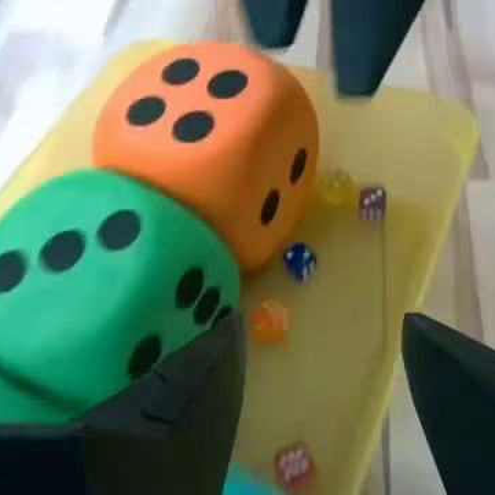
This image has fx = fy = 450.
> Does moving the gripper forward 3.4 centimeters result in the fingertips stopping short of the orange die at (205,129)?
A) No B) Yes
B) Yes
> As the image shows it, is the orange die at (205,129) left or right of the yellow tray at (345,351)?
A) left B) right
A) left
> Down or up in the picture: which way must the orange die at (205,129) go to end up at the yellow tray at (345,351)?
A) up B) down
B) down
